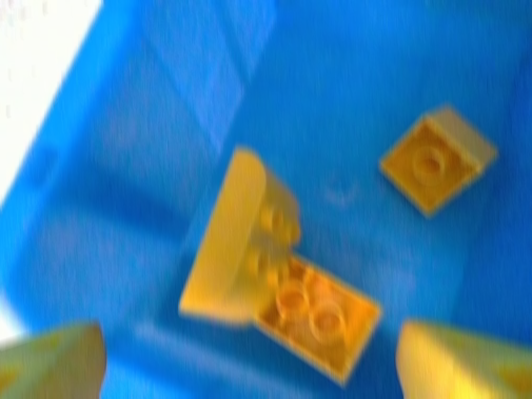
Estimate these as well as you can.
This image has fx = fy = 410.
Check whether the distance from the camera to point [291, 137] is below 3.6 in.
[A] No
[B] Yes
A
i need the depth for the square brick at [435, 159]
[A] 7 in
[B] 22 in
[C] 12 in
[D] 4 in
A
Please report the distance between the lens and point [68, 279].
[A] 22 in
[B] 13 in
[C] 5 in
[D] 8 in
C
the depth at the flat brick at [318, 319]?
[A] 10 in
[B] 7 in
B
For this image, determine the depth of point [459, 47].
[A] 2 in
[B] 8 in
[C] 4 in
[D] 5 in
B
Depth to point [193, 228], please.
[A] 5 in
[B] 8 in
B
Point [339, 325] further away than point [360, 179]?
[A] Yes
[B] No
B
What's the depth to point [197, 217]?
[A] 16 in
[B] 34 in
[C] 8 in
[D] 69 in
C
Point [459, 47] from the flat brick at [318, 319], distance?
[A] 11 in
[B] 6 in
B
